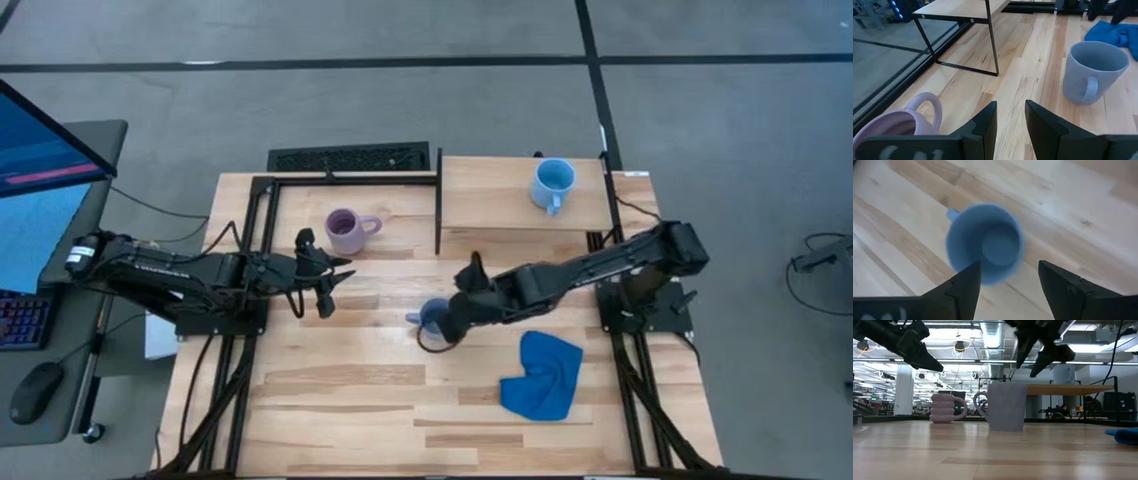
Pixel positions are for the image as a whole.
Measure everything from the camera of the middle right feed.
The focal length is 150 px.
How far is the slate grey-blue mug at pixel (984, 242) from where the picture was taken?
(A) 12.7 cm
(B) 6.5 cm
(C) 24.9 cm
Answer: C
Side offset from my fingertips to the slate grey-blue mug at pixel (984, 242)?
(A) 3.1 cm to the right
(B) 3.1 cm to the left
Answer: B
